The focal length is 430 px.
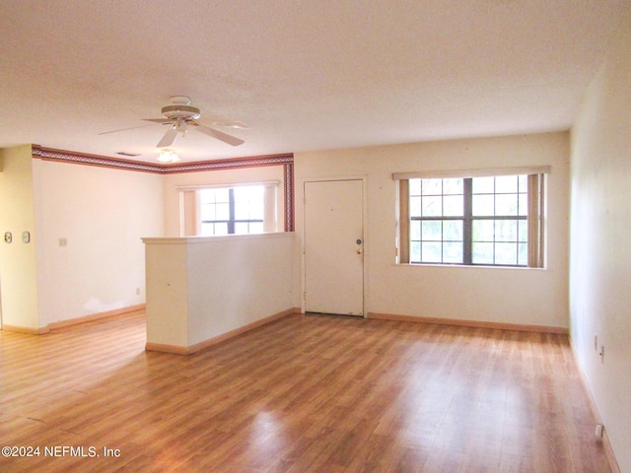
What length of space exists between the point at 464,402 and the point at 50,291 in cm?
514

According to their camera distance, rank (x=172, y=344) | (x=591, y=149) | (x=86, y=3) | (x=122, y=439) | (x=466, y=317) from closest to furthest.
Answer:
(x=86, y=3) < (x=122, y=439) < (x=591, y=149) < (x=172, y=344) < (x=466, y=317)

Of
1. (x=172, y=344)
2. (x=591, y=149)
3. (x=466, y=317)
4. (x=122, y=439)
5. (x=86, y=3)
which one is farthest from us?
(x=466, y=317)

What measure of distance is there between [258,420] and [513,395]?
1.91 m

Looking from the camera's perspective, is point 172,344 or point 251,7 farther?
point 172,344

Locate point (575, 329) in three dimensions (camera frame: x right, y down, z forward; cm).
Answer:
(256, 92, 423)

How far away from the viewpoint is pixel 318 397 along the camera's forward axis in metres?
3.25

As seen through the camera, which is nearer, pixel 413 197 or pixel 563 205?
pixel 563 205

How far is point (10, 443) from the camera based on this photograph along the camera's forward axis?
262 cm

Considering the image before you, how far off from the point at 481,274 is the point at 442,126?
6.28 feet

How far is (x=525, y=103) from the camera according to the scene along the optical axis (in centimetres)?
374

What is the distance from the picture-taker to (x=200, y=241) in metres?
4.54

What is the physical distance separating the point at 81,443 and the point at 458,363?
3.08 meters

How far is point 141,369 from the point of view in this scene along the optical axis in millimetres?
3965

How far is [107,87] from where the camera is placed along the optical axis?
10.4 ft

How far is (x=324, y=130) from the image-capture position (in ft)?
15.6

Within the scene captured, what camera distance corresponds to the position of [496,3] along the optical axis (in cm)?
202

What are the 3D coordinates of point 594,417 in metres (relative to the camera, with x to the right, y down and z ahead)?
(1.86, 1.21, 2.87)

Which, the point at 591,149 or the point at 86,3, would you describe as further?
the point at 591,149

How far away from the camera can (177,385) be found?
354 cm

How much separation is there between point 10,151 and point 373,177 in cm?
469

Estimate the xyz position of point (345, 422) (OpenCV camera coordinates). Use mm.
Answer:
(199, 1230, 2840)

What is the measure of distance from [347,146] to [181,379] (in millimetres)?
3592
